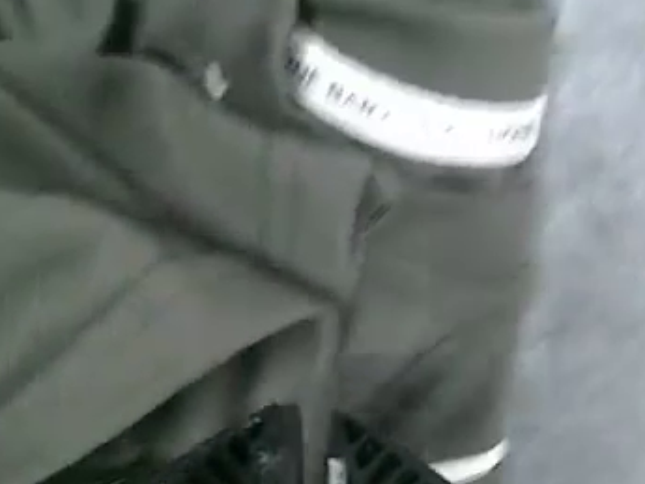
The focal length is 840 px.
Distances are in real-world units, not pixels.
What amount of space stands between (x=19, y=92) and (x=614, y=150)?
12.4cm

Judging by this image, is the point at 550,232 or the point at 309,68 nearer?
the point at 309,68

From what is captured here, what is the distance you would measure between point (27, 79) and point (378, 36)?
2.28 inches

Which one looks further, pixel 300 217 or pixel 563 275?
pixel 563 275

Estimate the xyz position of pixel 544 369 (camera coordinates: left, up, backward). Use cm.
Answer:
(-5.3, -3.0, -19.7)

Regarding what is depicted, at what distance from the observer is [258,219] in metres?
0.147

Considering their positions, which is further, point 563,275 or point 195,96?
point 563,275

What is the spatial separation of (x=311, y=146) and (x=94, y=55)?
3.9 centimetres

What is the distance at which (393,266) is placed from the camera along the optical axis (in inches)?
6.11

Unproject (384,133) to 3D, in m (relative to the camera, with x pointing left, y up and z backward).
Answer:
(-0.011, 0.019, -0.146)

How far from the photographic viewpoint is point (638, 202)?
0.193 m

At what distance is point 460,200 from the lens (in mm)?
152

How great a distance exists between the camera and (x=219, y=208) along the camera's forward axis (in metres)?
0.146

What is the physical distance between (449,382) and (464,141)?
4.9 cm

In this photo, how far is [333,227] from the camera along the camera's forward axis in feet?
0.480

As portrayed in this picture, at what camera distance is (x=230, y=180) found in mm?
145

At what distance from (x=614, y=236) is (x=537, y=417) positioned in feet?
0.153

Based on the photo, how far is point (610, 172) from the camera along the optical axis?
0.623ft

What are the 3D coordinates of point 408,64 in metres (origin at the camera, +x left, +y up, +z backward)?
(-0.014, 0.030, -0.143)

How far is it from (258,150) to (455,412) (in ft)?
0.222

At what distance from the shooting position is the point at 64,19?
0.470ft
